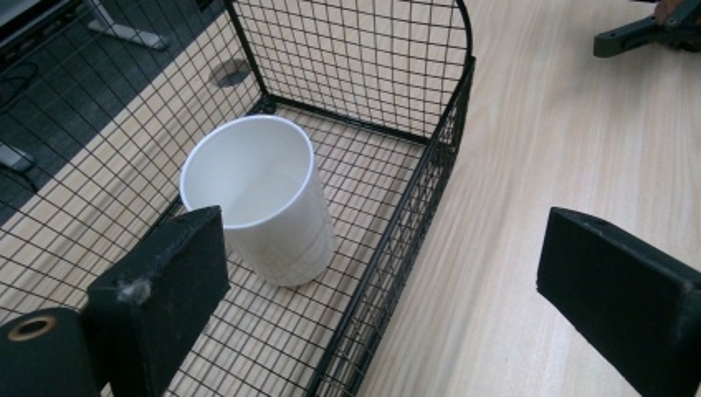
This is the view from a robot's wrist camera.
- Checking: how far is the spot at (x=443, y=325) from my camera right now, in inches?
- I'd estimate 9.4 in.
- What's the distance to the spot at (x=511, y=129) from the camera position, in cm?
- It's roughly 32.1 cm from the lens.
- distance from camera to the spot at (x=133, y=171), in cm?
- 34.5 cm, roughly.
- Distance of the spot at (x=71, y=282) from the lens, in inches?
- About 11.4 in.
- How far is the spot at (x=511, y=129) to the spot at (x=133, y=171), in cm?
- I'd say 35.7 cm.
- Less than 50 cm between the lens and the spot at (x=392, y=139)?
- yes
